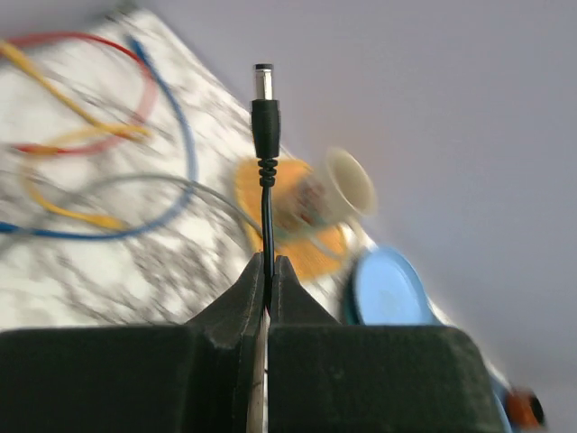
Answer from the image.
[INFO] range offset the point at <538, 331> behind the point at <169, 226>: 27.7 centimetres.
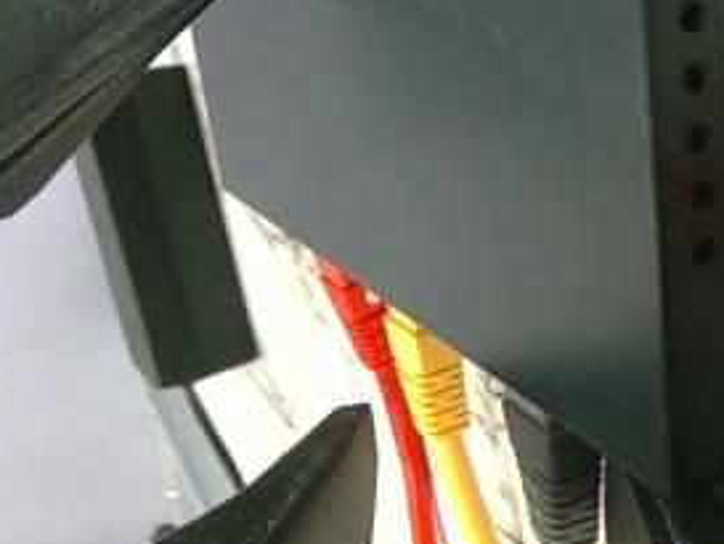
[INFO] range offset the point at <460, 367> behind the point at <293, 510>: 7.2 centimetres.
